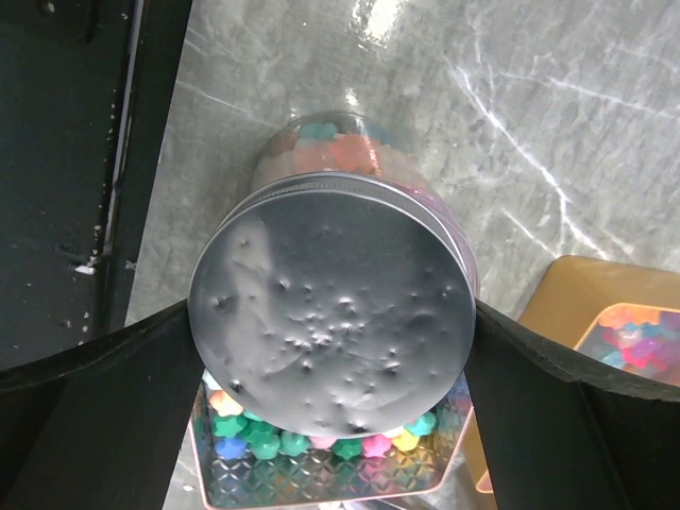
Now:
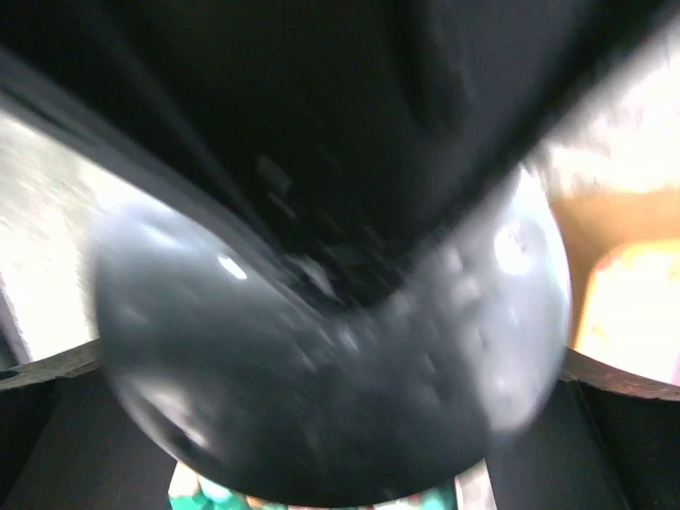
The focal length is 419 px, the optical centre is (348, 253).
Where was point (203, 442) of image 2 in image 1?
moved
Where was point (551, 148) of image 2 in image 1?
[574, 229]
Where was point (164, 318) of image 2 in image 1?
moved
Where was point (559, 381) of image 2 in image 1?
on the gripper
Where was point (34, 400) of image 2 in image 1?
on the gripper
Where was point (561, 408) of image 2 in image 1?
on the gripper
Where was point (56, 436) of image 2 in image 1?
on the gripper
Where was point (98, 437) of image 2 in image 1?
on the gripper
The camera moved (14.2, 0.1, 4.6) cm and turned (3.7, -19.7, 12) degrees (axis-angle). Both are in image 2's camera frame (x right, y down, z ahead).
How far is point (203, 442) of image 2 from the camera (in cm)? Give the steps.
In image 1: it moved, so can't triangulate
Depth ≈ 7.5 cm
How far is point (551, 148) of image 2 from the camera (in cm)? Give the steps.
In image 1: (574, 229)
Lens distortion: small
With the camera's turn undone = (574, 229) rotated by (-3.7, 19.7, -12) degrees = (798, 174)
Shift in x = 798 - 551 = 247 px
Pixels from centre = 798 - 348 = 450 px
Depth = (focal length × move right - pixels from centre × move ahead) / shift = (419 × 14.2 - 450 × 4.6) / 247 = (5949.8 - 2070) / 247 = 3879.8 / 247 = 15.7 cm
